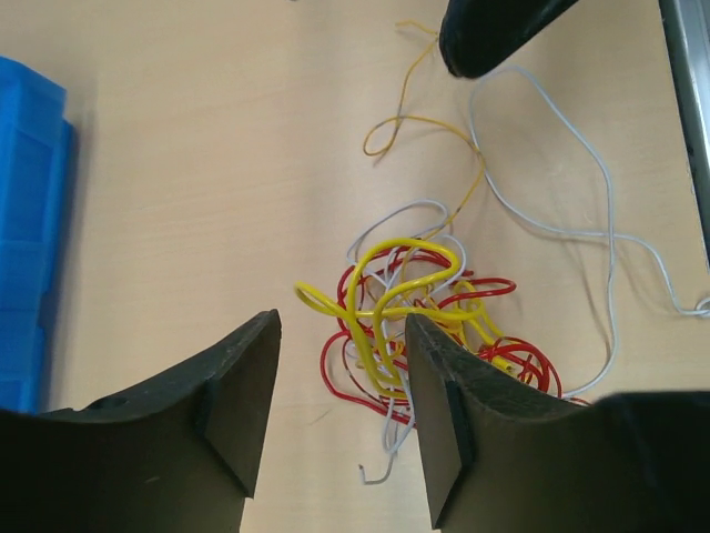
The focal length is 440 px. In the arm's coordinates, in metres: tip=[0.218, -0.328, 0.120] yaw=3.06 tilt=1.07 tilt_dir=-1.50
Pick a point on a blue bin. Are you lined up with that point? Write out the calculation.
Blue bin: at (36, 132)
Where the gripper would land if lowered straight down: (396, 328)
Error right in the image ≈ -0.221 m
Error up in the image ≈ 0.125 m
Image right, in the arm's axes = (cos(yaw), sin(yaw)) = (cos(3.06), sin(3.06)) = (-0.997, 0.082)
Image up, in the arm's axes = (-sin(yaw), cos(yaw)) = (-0.082, -0.997)
Move = error right * image right + error up * image up = -0.221 * (-0.997, 0.082) + 0.125 * (-0.082, -0.997) = (0.210, -0.143) m
Goal = tip + move = (0.218, -0.328) + (0.210, -0.143) = (0.428, -0.471) m
Distance to move = sqrt(0.210^2 + (-0.143)^2) = 0.254 m
Lined up (within 0.02 m)? 0.254 >= 0.02, so no
